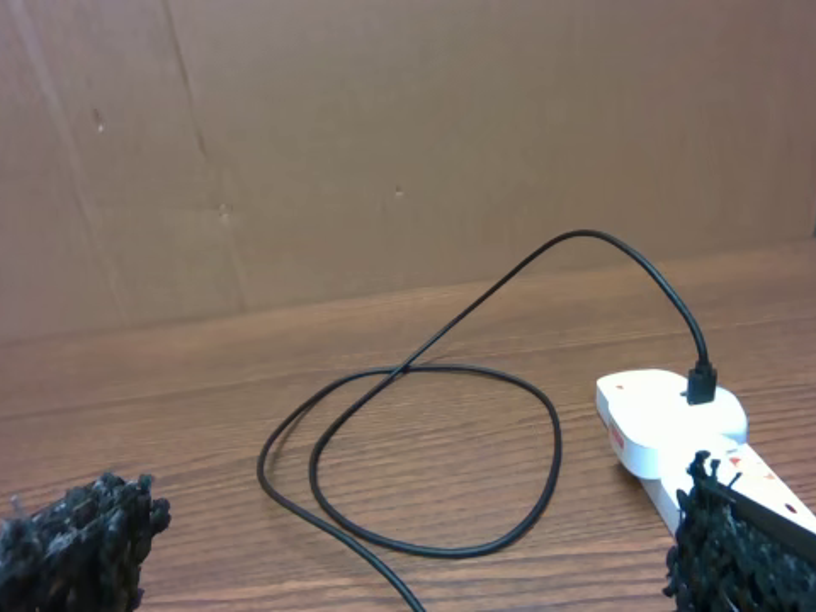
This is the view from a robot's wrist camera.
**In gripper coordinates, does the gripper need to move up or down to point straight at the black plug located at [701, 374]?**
down

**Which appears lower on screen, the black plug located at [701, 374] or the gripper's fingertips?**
the gripper's fingertips

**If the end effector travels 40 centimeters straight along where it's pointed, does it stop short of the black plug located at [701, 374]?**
no

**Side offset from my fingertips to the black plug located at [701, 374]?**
right 6.0 inches

